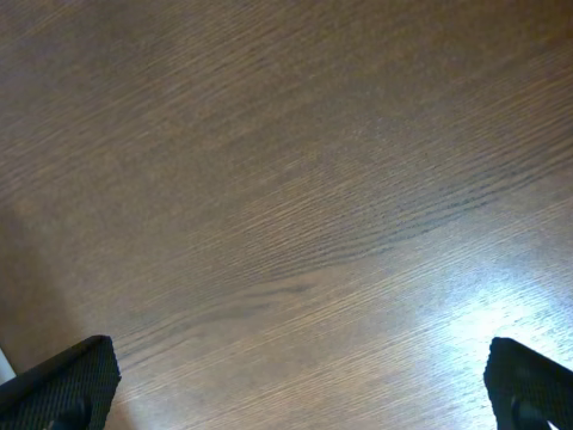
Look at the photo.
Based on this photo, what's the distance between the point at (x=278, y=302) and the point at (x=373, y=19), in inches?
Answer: Around 9.1 inches.
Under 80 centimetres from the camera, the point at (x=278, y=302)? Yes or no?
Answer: Yes
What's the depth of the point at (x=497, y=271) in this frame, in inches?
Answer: Around 12.0 inches.
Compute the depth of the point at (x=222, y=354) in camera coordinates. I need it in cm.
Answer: Looks like 33.2 centimetres.
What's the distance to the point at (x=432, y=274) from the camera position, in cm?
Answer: Estimated at 30.9 centimetres.
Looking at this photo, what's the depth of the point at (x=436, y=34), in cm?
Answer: Maybe 28.2 centimetres.
